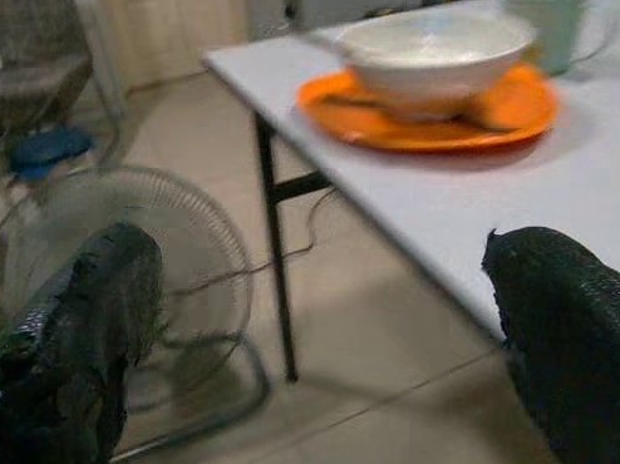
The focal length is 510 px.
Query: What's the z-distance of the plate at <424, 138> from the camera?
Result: Approximately 0.402 m.
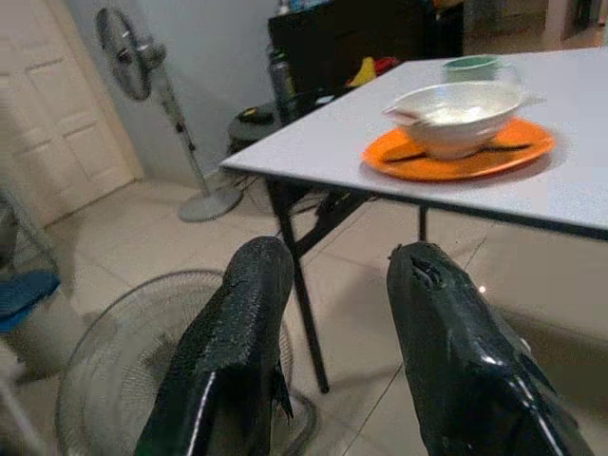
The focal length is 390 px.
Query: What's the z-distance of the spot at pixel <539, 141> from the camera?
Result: Approximately 0.468 m.
